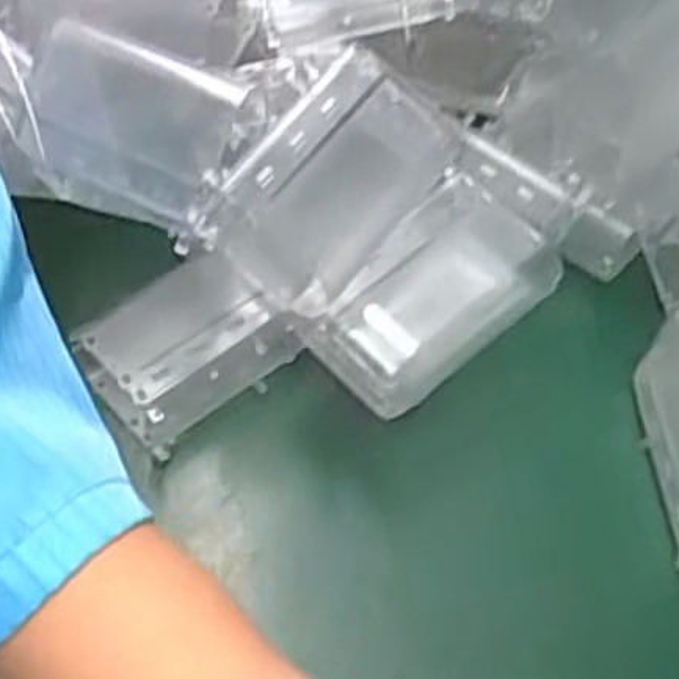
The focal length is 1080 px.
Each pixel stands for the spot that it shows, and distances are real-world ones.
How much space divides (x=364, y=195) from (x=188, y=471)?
0.088m

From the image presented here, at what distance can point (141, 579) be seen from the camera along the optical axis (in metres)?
0.200

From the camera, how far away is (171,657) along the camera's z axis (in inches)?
7.51

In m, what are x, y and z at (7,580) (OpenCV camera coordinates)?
(-0.064, 0.047, 0.199)

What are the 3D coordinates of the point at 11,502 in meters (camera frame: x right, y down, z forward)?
(-0.064, 0.032, 0.202)

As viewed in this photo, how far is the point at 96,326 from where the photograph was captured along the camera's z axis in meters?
0.291

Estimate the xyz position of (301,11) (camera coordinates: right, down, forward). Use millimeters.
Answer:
(-12, -87, 307)

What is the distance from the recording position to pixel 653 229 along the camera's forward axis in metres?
0.322

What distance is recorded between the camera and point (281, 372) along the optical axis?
31.0 cm

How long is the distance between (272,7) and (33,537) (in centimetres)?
17.0

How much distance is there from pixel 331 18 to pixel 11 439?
0.154 m

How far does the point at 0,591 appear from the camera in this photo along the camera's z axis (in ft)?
0.655

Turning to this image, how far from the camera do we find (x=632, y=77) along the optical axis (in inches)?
12.31

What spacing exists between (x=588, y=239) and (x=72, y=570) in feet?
0.623

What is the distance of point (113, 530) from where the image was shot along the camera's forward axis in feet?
0.690

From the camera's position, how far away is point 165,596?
198mm
